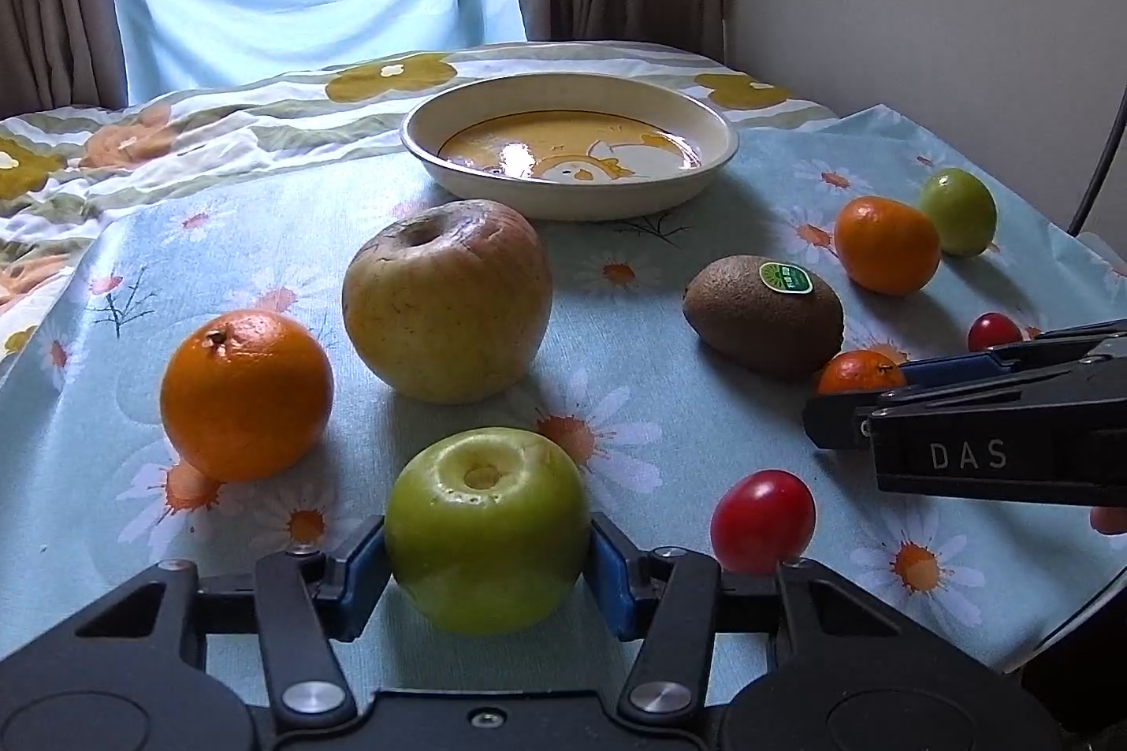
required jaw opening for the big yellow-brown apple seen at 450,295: 2.7 inches
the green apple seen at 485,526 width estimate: 1.8 inches
